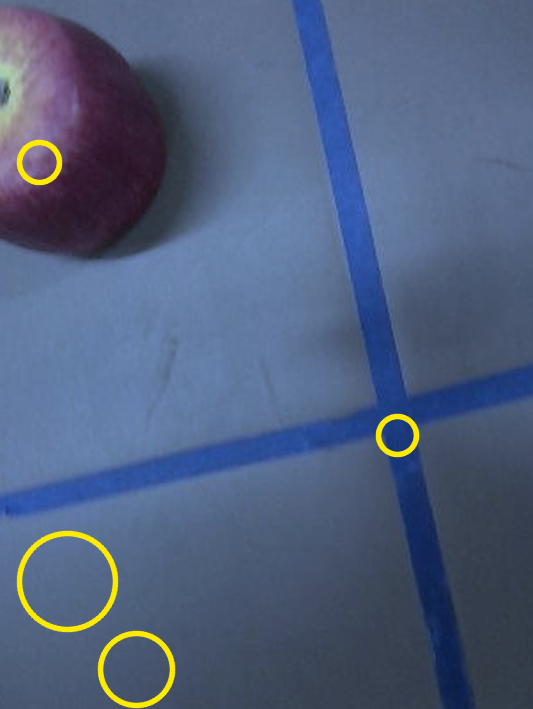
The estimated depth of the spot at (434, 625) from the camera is 25.8 centimetres.
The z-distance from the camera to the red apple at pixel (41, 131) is 26.0 centimetres.
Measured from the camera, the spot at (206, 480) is 29.3 centimetres away.
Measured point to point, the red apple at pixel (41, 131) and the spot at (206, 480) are 12.8 centimetres apart.
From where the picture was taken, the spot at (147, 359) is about 30.5 centimetres away.
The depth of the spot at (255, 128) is 29.4 centimetres.
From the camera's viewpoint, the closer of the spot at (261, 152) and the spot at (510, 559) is the spot at (510, 559).
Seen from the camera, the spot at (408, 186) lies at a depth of 27.3 centimetres.
